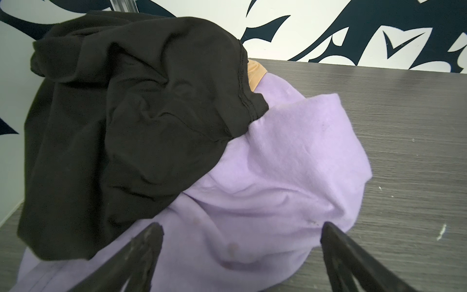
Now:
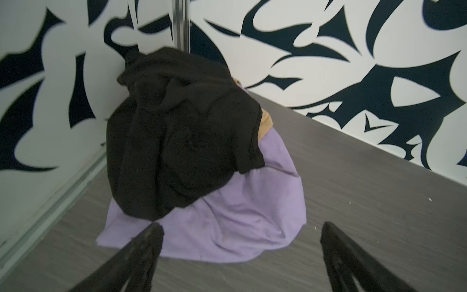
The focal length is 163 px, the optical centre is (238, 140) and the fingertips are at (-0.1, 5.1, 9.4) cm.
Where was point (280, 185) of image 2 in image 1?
[304, 121]
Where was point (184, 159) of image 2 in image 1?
[140, 140]
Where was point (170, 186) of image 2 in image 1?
[122, 188]
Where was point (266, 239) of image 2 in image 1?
[310, 228]
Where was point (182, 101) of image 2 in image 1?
[111, 52]
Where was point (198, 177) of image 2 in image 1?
[169, 161]
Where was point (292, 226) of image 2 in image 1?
[349, 188]
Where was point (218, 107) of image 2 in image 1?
[176, 53]
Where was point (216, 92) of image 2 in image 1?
[164, 28]
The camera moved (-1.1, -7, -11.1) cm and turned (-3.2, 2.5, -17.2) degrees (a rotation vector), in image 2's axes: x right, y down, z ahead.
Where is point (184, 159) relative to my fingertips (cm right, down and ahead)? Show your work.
In image 1: (140, 140)
Lens distortion: small
With the camera's turn undone = (140, 140) rotated by (3.2, -2.5, 17.2) degrees = (135, 100)
Parallax in y = 100 - 159 = -59 px
Pixels from centre = 100 - 140 = -40 px
Depth = (focal length * move down - pixels from centre * move ahead) / parallax = (163 * (-7) - (-40) * (-11.1)) / (-59) = (-1141 - 444) / (-59) = -1585 / (-59) = 26.9 cm
Right of the camera: about -9.0 cm
Down from the camera: about 2.9 cm
Offset = (right, down, depth) - fingertips = (-9.0, 2.9, 26.9) - (-0.1, 5.1, 9.4) = (-8.9, -2.2, 17.5) cm
Between the fingers? no
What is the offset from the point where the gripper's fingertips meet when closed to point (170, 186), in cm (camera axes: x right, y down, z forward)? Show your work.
In image 1: (122, 188)
Lens distortion: small
With the camera's turn undone = (122, 188) rotated by (3.2, -2.5, 17.2) degrees = (104, 142)
Parallax in x = 104 - 170 = -66 px
Pixels from centre = 104 - 238 = -134 px
Depth = (focal length * move right - pixels from centre * move ahead) / parallax = (163 * (-1.1) - (-134) * (-11.1)) / (-66) = (-179.3 - 1487.4) / (-66) = -1666.7 / (-66) = 25.3 cm
Right of the camera: about -10.6 cm
Down from the camera: about 6.6 cm
Offset = (right, down, depth) - fingertips = (-10.6, 6.6, 25.3) - (-0.1, 5.1, 9.4) = (-10.5, 1.5, 15.9) cm
Between the fingers? no
